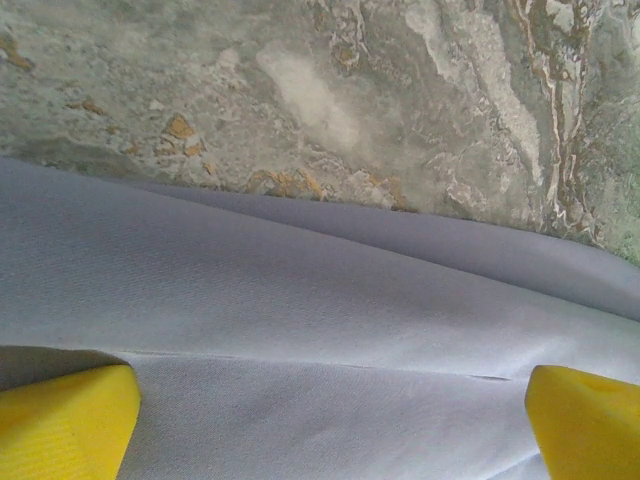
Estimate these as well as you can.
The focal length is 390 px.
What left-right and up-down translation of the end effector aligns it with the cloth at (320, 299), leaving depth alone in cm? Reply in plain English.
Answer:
About 0.3 centimetres left and 1.6 centimetres up.
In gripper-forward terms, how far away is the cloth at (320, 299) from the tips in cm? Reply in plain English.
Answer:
The cloth at (320, 299): 1.3 centimetres.
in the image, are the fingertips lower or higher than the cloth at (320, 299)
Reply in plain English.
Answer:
In the image, the fingertips appear lower than the cloth at (320, 299).
